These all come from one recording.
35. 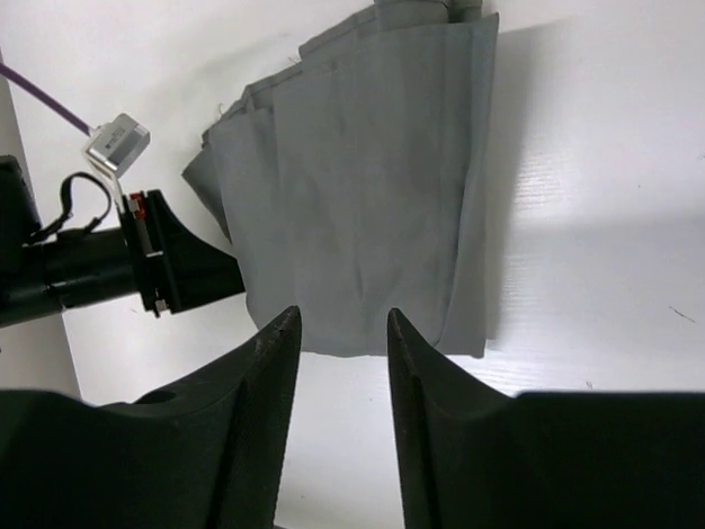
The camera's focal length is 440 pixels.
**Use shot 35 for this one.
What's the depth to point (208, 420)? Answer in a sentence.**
Measured from the camera, point (208, 420) is 6.5 centimeters away.

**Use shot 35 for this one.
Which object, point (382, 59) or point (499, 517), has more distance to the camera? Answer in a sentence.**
Between point (499, 517) and point (382, 59), the one that lies farther from the camera is point (382, 59).

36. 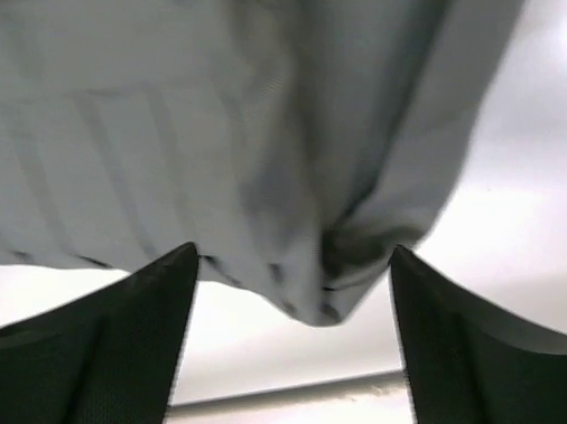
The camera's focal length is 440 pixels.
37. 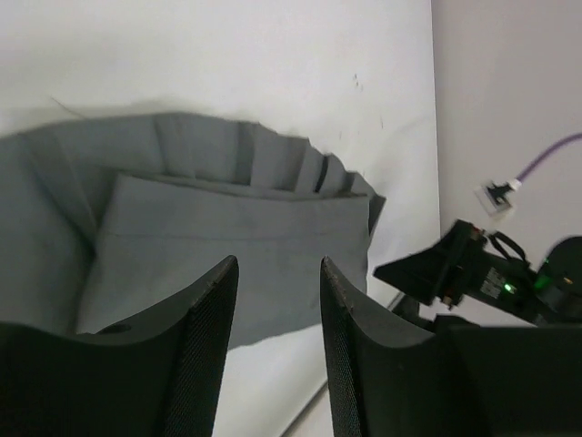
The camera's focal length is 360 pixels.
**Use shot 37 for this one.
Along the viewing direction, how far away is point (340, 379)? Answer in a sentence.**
Point (340, 379) lies at roughly 7.9 centimeters from the camera.

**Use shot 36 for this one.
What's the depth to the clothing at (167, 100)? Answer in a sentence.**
The clothing at (167, 100) lies at roughly 19.3 centimeters from the camera.

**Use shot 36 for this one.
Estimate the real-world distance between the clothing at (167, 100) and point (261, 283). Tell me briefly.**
Straight-line distance, the clothing at (167, 100) to point (261, 283): 10.3 centimeters.

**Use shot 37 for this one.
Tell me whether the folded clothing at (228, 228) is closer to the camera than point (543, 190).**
Yes.

